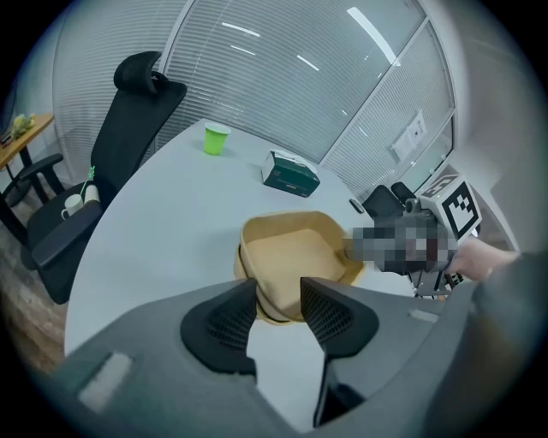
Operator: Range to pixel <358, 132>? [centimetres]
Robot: 71.1 cm
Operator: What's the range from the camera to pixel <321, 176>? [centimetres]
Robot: 68.9 cm
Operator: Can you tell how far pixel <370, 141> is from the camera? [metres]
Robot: 0.772 m
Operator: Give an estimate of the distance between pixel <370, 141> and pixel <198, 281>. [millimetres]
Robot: 1223 mm
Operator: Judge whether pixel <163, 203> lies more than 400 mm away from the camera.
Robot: no
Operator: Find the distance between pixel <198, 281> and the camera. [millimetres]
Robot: 137 mm
